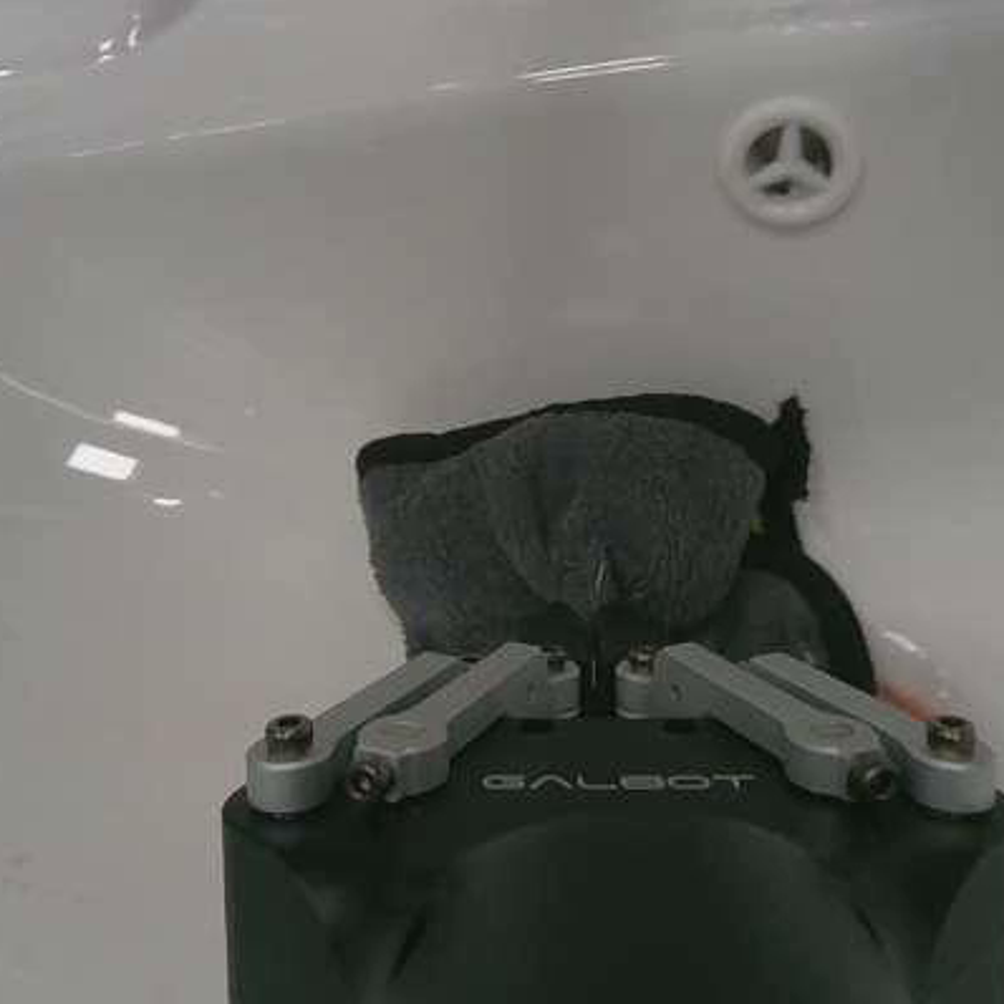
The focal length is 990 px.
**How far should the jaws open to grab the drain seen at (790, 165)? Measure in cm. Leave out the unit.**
3.0

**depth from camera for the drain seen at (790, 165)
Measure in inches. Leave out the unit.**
8.4

